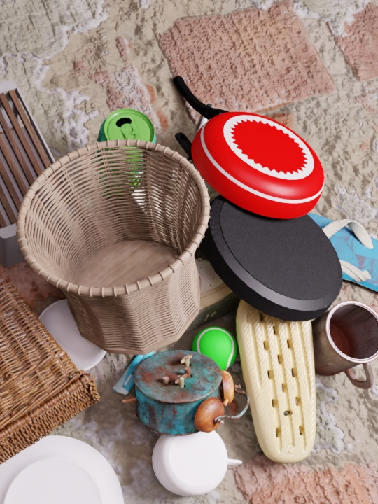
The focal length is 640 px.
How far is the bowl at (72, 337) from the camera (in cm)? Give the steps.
Edges: (48, 305), (95, 366)
Physical size across the view ≈ 10.8 cm
Size in pixels = √((95 − 48)² + (366 − 305)²) = 77 px
Distance from the camera = focal length × physical size / size in pixels = 640 × 10.8 / 77 = 89.8 cm
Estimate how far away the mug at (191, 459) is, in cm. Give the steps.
Edges: (151, 463), (241, 463)
Physical size across the view ≈ 12.1 cm
Size in pixels = 241 − 151 = 90 px
Distance from the camera = focal length × physical size / size in pixels = 640 × 12.1 / 90 = 86.0 cm
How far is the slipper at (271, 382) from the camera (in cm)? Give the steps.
Edges: (270, 316), (282, 463)
Physical size across the view ≈ 21.2 cm
Size in pixels = √((282 − 270)² + (463 − 316)²) = 147 px
Distance from the camera = focal length × physical size / size in pixels = 640 × 21.2 / 147 = 92.3 cm
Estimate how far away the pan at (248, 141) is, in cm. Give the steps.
Edges: (174, 77), (313, 206)
Physical size across the view ≈ 29.9 cm
Size in pixels = √((313 − 174)² + (206 − 77)²) = 190 px
Distance from the camera = focal length × physical size / size in pixels = 640 × 29.9 / 190 = 100.7 cm
